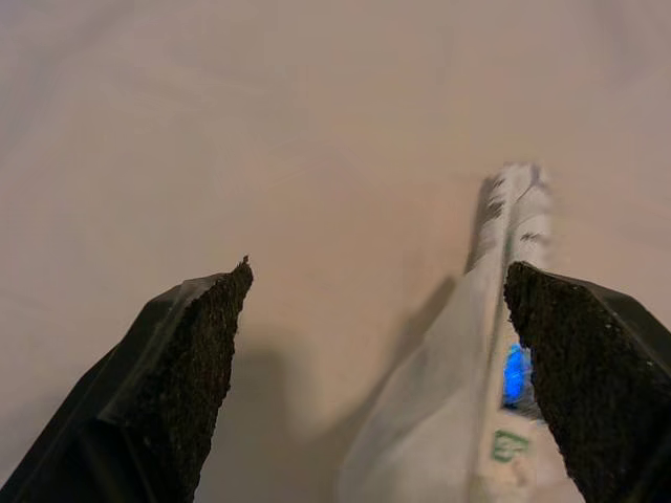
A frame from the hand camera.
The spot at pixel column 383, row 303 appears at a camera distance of 0.145 m.
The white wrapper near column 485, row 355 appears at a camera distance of 0.121 m.
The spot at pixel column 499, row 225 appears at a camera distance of 0.162 m.
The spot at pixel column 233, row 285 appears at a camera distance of 0.098 m.
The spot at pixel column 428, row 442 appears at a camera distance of 0.110 m.
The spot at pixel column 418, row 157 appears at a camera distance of 0.184 m.
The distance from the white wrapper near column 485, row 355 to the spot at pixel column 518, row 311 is 0.025 m.
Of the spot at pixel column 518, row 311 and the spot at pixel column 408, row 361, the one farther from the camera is the spot at pixel column 408, row 361.
